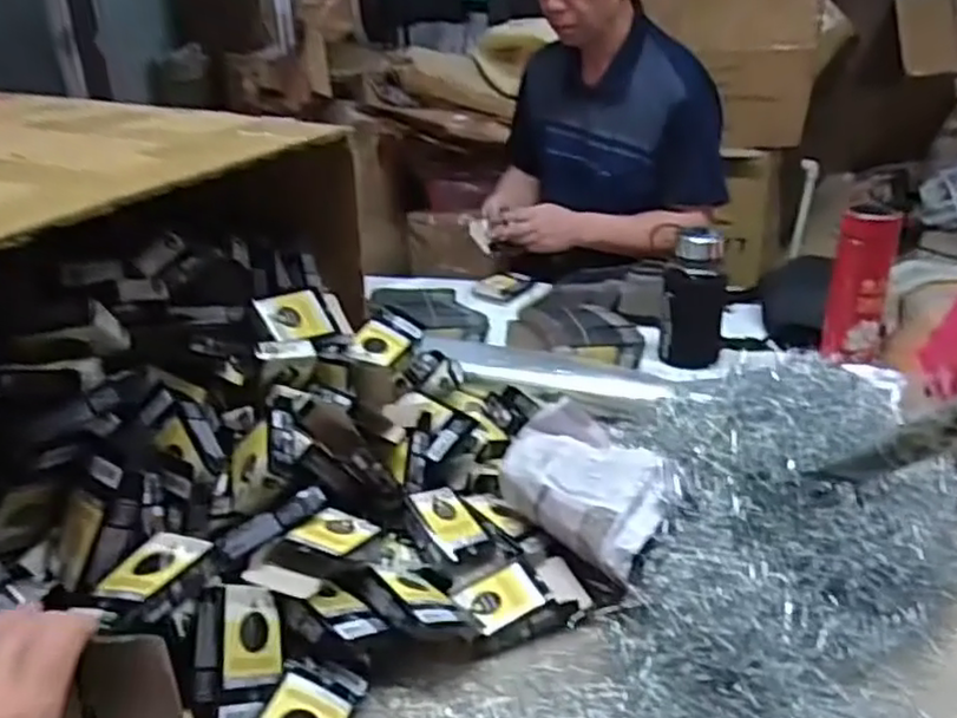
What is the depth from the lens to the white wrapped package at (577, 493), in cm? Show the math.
Edges: (513, 440), (657, 531)
True size parallel to the image plane ≈ 14.2 cm
Apparent size = √((657 − 513)² + (531 − 440)²) = 170 px
Focal length ≈ 770 px
Distance = focal length × true size / apparent size = 770 × 14.2 / 170 = 64.3 cm
